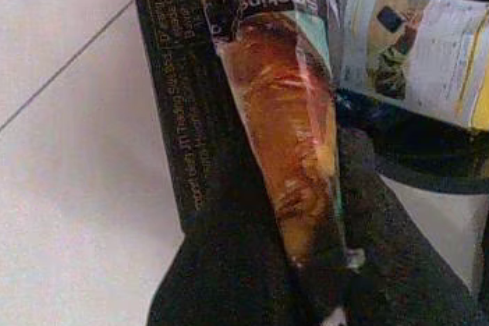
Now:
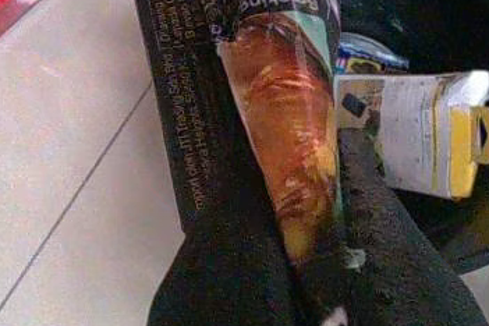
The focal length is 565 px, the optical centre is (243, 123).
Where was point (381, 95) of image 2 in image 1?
[422, 13]
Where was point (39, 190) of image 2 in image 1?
[39, 39]
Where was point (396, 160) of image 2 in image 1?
[421, 84]
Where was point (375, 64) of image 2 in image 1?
out of view
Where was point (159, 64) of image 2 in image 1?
on the gripper
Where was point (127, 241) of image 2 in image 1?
[119, 112]
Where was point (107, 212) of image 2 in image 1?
[105, 78]
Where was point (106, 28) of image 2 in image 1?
out of view
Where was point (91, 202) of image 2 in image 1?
[90, 64]
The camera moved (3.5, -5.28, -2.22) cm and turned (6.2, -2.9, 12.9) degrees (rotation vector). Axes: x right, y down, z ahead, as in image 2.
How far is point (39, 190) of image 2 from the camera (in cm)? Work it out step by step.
Match in image 1: (39, 39)
Lens distortion: small
Without the rotation = (39, 39) rotated by (-6.2, 2.9, -12.9) degrees = (65, 144)
Shift in y = 144 - 190 = -46 px
Pixels from centre = 144 - 123 = 21 px
Depth = (focal length * move down - pixels from centre * move ahead) / shift = (565 * (-5.28) - 21 * (-2.22)) / (-46) = (-2983.2 - (-46.62)) / (-46) = -2936.58 / (-46) = 63.8 cm
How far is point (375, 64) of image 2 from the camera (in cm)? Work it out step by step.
Match in image 1: out of view, so can't triangulate
Depth by eye: about 59.2 cm
